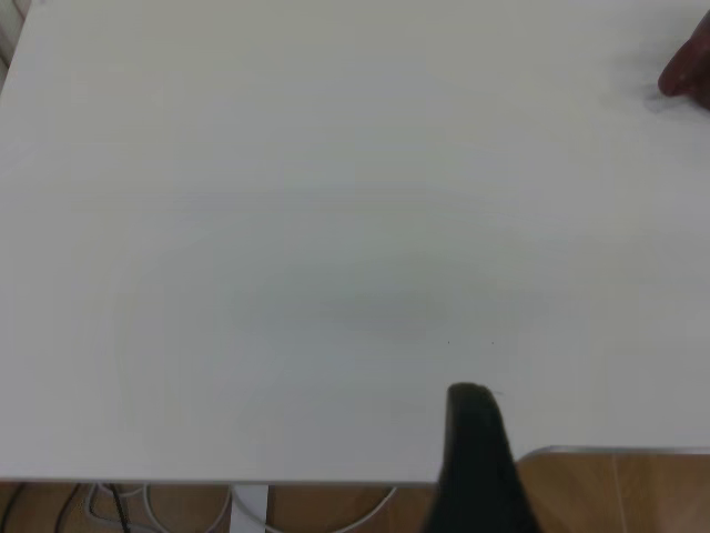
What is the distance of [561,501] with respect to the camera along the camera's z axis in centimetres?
110.3

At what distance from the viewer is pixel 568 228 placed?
0.53 m

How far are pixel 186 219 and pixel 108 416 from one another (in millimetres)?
159

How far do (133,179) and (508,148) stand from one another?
30.5cm

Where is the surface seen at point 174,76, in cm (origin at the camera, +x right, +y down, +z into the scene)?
(-16.3, -17.3, 59.6)

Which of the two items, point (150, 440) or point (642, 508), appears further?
point (642, 508)

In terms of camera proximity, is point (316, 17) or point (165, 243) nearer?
point (165, 243)

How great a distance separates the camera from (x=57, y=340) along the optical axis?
1.594ft

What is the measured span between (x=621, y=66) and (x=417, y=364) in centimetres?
33.3

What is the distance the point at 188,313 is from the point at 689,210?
15.35 inches

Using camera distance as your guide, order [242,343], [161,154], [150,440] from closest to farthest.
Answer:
[150,440]
[242,343]
[161,154]

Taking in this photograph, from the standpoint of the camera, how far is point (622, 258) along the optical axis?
0.51 meters

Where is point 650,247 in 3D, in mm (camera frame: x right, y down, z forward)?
(218, -21, 518)

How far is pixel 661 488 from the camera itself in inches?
43.81

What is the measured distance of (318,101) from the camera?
0.58 m

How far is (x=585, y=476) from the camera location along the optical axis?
3.630 feet

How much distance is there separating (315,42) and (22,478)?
420 millimetres

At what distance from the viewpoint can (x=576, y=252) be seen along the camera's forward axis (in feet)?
1.69

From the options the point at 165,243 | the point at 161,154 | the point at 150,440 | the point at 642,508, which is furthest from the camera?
the point at 642,508

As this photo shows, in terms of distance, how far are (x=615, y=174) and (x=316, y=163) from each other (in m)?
0.24

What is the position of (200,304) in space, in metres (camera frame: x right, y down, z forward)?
(-0.119, 0.022, 0.498)

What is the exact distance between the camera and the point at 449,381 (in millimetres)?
471
